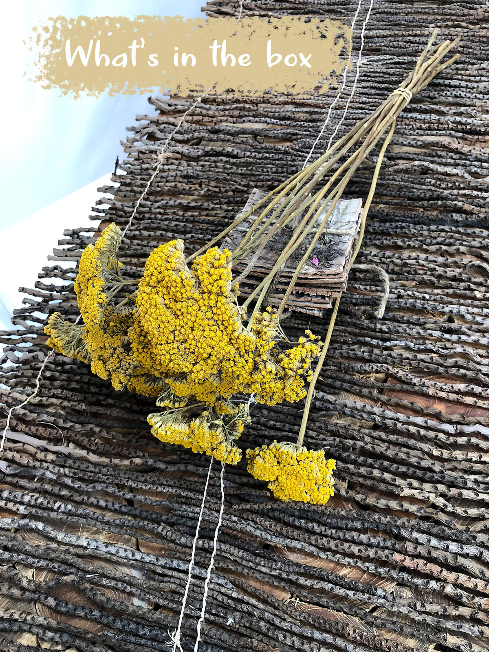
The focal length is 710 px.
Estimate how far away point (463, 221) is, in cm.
81.6
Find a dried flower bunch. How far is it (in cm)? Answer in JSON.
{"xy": [208, 315], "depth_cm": 57.9}
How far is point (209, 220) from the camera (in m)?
0.872
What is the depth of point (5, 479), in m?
0.692
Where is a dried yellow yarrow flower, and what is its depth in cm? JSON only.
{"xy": [211, 332], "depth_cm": 57.7}
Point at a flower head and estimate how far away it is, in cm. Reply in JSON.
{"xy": [293, 472], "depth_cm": 60.1}
